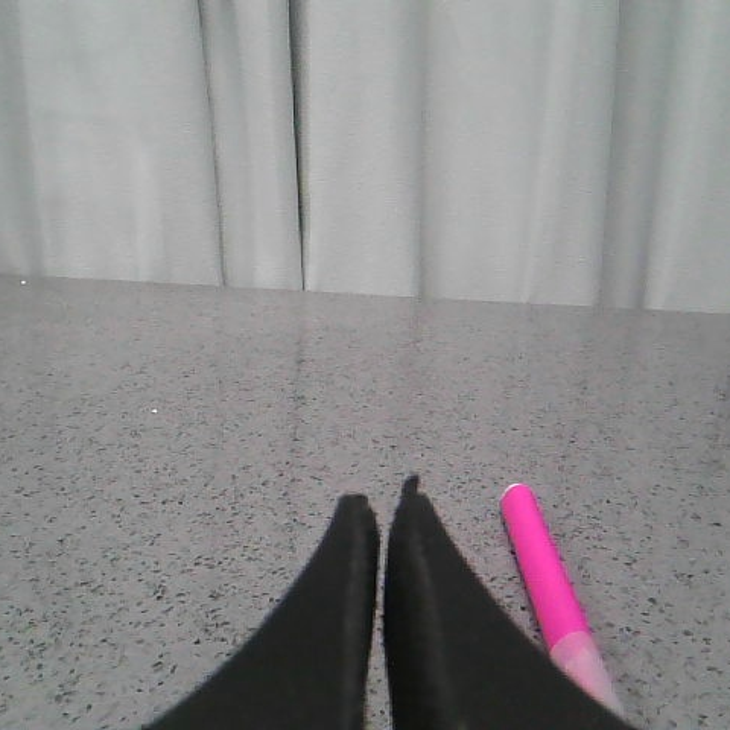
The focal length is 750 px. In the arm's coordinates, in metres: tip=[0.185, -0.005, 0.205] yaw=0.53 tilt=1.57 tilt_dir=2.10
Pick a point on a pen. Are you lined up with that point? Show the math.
Pen: at (548, 586)
Spot straight below the gripper: below the picture
Error right in the picture ≈ 0.063 m
Error up in the picture ≈ 0.118 m
Picture right, in the arm's axes = (cos(yaw), sin(yaw)) = (cos(0.53), sin(0.53)) = (0.863, 0.506)
Picture up, in the arm's axes = (-sin(yaw), cos(yaw)) = (-0.506, 0.863)
Move = error right × picture right + error up × picture up = 0.063 × (0.863, 0.506) + 0.118 × (-0.506, 0.863) = (-0.005, 0.134) m
Goal = tip + move = (0.185, -0.005) + (-0.005, 0.134) = (0.180, 0.129) m
Length of the move = √((-0.005)² + 0.134²) = 0.134 m
Lined up (within 0.02 m)? 0.134 ≥ 0.02, so no
